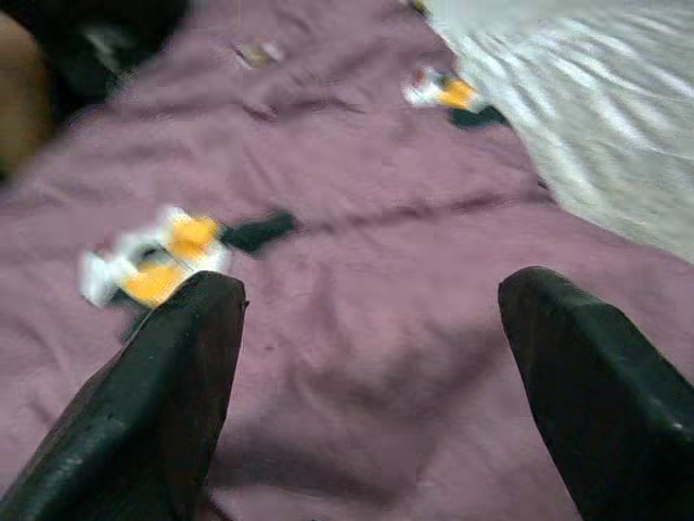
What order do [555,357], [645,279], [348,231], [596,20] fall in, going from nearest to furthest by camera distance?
1. [555,357]
2. [645,279]
3. [348,231]
4. [596,20]

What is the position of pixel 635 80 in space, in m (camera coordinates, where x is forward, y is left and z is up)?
(0.422, -0.275, 0.168)

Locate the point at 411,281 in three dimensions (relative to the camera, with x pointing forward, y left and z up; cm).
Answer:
(19.5, -2.8, -1.1)

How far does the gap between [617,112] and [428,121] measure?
16.8 cm

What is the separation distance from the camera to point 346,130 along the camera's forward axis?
1.175ft

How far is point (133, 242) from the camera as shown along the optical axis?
278 mm

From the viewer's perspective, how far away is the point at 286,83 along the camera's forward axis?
439 millimetres

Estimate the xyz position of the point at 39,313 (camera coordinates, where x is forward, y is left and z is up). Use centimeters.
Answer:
(22.9, 16.0, -2.9)

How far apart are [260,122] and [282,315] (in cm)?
26.0

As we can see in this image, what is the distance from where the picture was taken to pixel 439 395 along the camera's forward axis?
15.4 centimetres

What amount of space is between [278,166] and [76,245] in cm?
14.5

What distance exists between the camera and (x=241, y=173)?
33.1 cm

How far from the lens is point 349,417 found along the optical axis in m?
0.154

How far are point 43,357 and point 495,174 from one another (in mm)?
255

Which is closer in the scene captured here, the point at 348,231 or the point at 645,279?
the point at 645,279

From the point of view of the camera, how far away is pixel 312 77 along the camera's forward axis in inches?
17.38

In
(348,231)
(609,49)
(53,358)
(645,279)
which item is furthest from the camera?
(609,49)

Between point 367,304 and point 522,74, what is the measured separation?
404mm

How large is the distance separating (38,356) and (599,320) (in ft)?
0.735

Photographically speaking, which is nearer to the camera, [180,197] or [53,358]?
[53,358]

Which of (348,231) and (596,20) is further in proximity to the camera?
(596,20)

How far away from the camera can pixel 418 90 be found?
41.5cm

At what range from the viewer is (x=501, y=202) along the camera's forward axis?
249 millimetres
